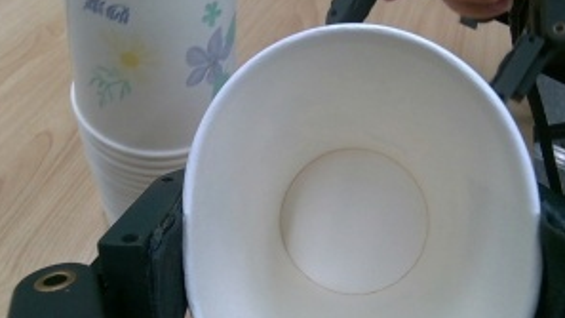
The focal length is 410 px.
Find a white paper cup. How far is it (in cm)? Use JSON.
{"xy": [151, 18], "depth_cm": 12.9}
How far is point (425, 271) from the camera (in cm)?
10.4
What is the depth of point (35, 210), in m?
0.243
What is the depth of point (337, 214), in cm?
11.8
